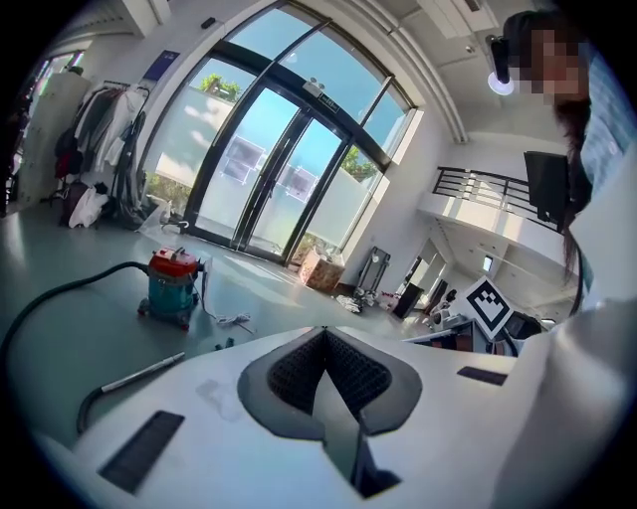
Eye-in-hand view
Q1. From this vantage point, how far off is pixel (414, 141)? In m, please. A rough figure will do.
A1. about 2.29 m

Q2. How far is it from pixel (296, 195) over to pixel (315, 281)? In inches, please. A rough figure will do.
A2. about 54 in

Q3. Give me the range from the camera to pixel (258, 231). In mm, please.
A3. about 2155 mm

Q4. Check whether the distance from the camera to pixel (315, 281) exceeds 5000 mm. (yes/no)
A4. no

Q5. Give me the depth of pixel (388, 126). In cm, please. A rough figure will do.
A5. about 230 cm

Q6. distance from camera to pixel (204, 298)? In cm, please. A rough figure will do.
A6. about 80 cm

